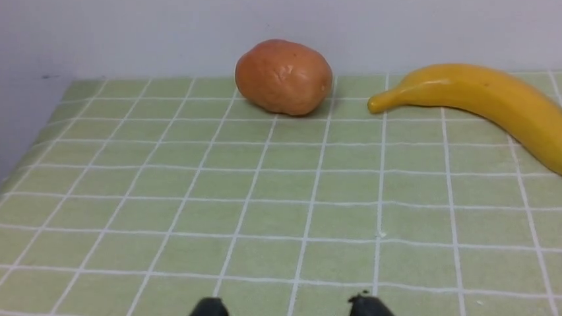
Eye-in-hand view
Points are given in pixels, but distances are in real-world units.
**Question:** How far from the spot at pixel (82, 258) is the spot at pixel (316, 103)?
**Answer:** 0.227 m

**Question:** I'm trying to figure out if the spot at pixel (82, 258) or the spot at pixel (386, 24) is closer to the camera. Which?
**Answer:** the spot at pixel (82, 258)

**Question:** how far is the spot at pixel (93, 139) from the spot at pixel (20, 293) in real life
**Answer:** 0.182 m

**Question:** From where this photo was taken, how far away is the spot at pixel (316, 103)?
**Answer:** 0.503 m

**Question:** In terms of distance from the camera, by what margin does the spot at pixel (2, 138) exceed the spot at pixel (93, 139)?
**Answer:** 0.180 m

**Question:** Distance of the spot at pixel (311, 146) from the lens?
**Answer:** 0.476 m

